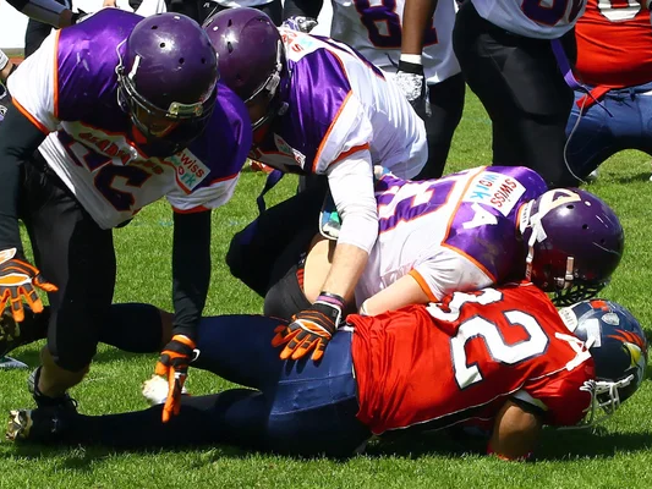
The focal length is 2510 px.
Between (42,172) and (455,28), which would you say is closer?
(42,172)

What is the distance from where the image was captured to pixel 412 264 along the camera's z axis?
28.2 ft

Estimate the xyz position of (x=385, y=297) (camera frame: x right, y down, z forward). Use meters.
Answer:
(0.20, 0.18, 8.36)

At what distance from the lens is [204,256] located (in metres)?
8.08

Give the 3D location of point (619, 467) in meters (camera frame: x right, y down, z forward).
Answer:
(0.91, 0.69, 7.77)

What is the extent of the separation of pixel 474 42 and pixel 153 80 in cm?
324

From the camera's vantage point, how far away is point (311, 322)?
25.8ft

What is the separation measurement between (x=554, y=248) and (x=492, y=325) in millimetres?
571

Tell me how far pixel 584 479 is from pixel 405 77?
9.60ft

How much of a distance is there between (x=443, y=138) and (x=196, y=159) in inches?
182

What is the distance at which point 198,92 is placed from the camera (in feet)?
24.3

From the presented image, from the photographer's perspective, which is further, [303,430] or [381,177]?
[381,177]

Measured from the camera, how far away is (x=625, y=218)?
16495mm

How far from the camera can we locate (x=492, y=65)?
1021 cm

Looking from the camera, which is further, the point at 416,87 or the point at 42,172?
the point at 416,87

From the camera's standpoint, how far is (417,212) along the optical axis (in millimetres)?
8658

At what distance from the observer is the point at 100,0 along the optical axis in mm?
38858

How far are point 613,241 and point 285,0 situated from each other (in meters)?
6.82

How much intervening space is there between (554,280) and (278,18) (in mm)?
7740

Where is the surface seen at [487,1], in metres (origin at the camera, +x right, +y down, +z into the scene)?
(0.66, -0.99, 10.22)

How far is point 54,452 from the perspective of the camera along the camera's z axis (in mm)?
8128
